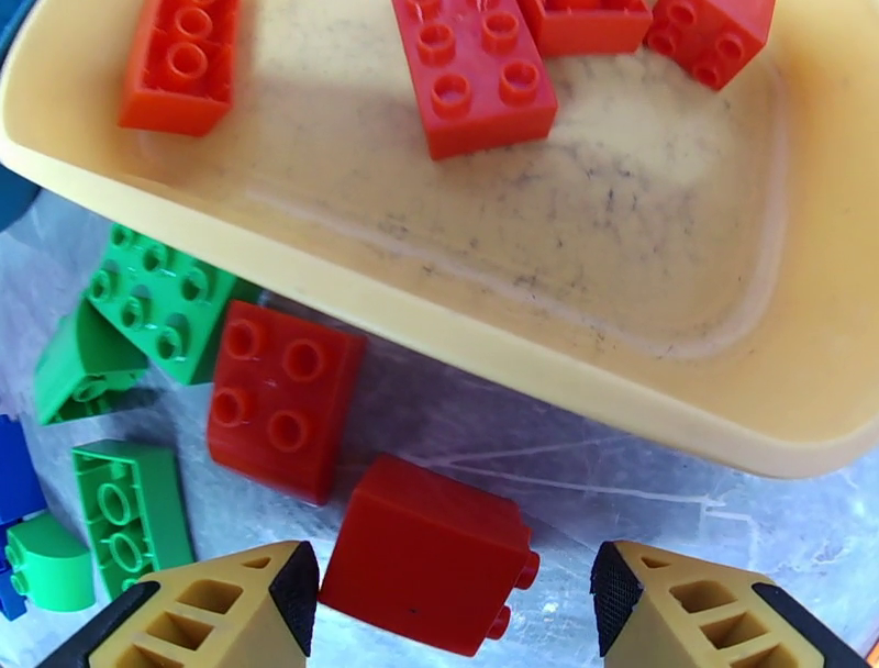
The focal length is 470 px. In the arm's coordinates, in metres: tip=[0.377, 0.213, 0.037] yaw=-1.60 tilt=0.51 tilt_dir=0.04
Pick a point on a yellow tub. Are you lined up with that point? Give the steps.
Yellow tub: at (660, 269)
Spot straight below the gripper: (461, 568)
Gap right in the picture ~ 0.053 m
Gap up in the picture ~ 0.068 m
Picture right, in the arm's axes = (cos(yaw), sin(yaw)) = (cos(-1.60), sin(-1.60)) = (-0.029, -1.000)
Picture up, in the arm's axes = (-sin(yaw), cos(yaw)) = (1.000, -0.029)
Move = gap right * picture right + gap up * picture up = 0.053 * (-0.029, -1.000) + 0.068 * (1.000, -0.029) = (0.066, -0.055) m
Target = tip + move = (0.377, 0.213) + (0.066, -0.055) = (0.443, 0.158) m
Distance to move = sqrt(0.066**2 + (-0.055)**2) = 0.086 m
Lined up (within 0.02 m)? 0.086 >= 0.02, so no
